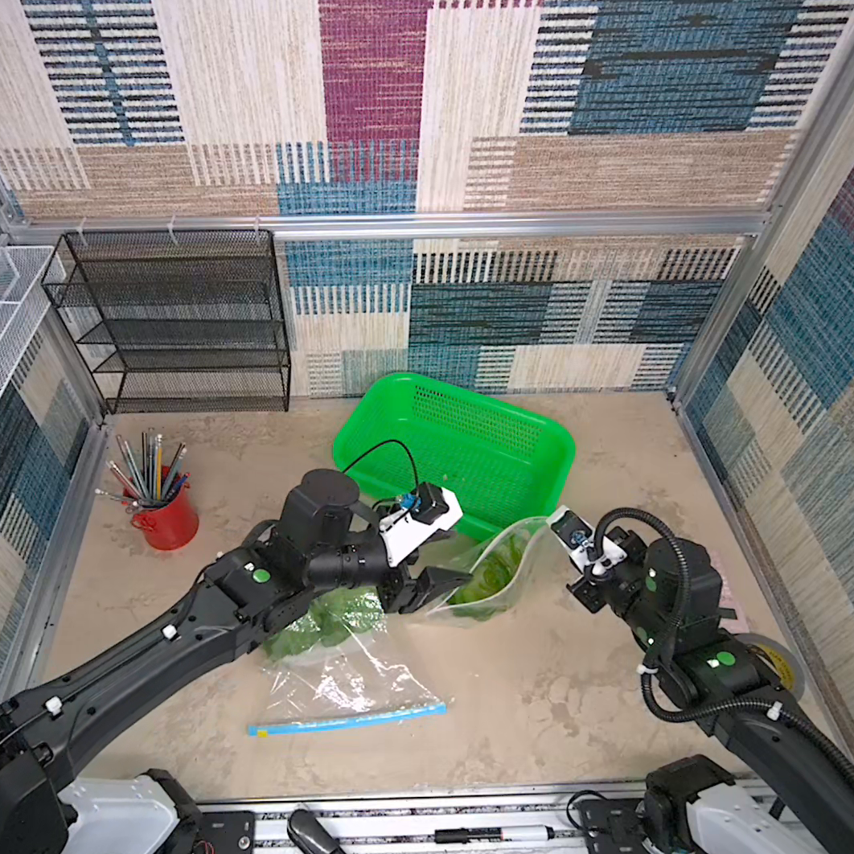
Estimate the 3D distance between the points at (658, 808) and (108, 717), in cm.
58.5
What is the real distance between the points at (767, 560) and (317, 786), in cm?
80.9
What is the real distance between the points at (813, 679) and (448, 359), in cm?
79.1
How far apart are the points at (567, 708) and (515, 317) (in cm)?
67.2
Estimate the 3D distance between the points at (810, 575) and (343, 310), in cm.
86.1
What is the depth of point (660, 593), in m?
0.603
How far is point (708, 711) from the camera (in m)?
0.563
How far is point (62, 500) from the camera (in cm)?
113.9
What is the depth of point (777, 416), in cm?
98.3
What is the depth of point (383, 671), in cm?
81.2
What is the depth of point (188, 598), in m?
0.527
